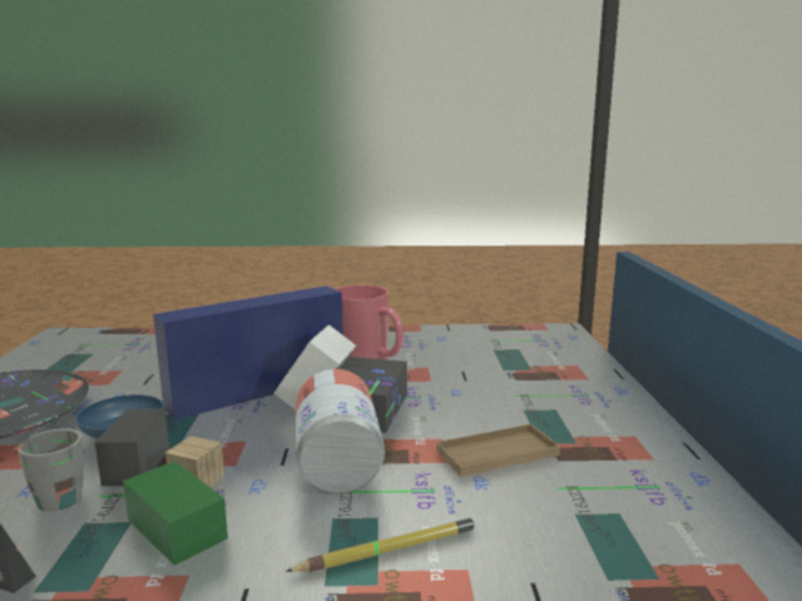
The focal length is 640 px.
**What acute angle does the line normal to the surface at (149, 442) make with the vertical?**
90 deg

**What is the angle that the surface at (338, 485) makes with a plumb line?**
2 deg

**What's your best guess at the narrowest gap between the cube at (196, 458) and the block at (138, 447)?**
2.3 cm

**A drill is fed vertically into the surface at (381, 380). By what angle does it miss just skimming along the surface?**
90 deg

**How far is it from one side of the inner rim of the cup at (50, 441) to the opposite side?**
4.2 cm

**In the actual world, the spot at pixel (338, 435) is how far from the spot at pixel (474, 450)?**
15.5 cm

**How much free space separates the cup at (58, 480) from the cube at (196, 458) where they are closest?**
6.5 cm

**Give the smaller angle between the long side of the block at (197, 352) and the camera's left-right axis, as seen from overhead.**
36 deg

